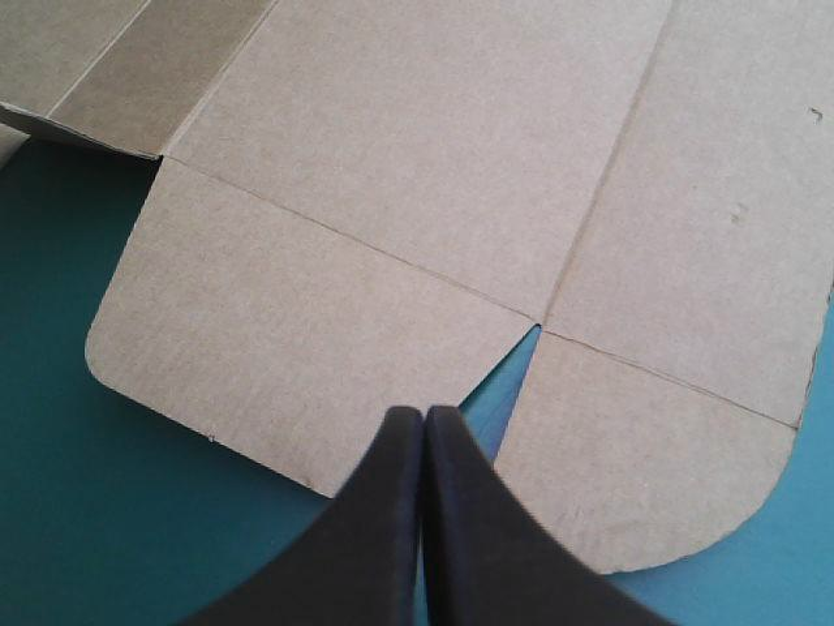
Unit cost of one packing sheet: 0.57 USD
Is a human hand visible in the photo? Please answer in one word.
No
Please give the horizontal and the vertical move that line up the jaws with the box at (430, 145). I need it in inches. No need to be exact. Reply in plain English.
Go 0 inches to the right and 1 inch up.
Robot self-check: advance 10 inches in gripper direction; still short of the box at (430, 145)? (yes/no)
No
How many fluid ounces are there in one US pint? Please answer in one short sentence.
There are 16 US fluid ounces in one US pint.
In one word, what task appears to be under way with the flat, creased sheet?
Folding
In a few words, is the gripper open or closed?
Closed or nearly closed
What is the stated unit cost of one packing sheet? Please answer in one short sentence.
The stated unit cost of one packing sheet is 0.57 USD.
